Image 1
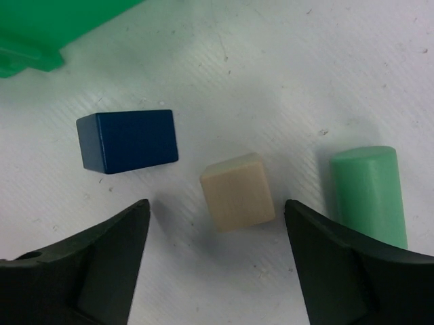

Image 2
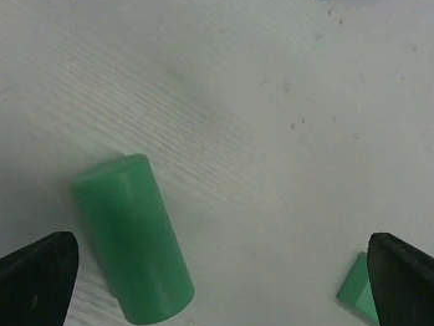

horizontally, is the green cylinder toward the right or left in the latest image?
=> left
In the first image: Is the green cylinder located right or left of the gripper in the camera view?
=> right
